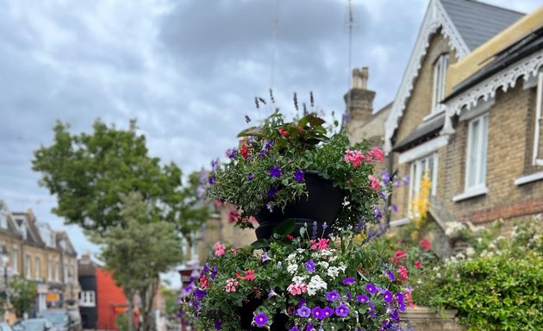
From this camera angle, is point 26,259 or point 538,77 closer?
point 538,77

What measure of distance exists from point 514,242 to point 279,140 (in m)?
6.05

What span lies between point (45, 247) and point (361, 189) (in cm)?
4584

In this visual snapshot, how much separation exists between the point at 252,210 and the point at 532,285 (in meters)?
3.49

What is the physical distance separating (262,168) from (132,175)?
69.5 feet

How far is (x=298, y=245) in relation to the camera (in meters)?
3.08

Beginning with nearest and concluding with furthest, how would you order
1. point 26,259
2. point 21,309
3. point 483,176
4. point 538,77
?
point 538,77
point 483,176
point 21,309
point 26,259

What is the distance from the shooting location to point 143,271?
21688 millimetres

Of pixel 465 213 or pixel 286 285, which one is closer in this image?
pixel 286 285

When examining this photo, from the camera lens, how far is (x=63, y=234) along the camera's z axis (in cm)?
5156

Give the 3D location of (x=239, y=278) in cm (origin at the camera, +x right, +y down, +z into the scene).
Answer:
(-18, 64, 302)

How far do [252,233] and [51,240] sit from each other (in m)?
26.8

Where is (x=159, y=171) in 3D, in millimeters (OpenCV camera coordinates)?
(-5079, 294, 24344)

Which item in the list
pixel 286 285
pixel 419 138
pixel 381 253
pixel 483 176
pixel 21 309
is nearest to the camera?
pixel 286 285

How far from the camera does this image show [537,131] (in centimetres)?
885

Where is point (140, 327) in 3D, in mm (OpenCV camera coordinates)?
(-5877, 7264, 23922)

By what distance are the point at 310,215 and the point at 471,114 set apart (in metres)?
8.47

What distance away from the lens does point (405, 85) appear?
47.8 ft

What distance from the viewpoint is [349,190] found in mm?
3281

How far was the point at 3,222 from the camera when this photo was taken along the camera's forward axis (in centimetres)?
3741

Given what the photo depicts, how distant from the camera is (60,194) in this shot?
24.3 meters

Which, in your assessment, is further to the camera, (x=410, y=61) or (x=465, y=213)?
(x=410, y=61)

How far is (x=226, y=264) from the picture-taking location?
3.26m
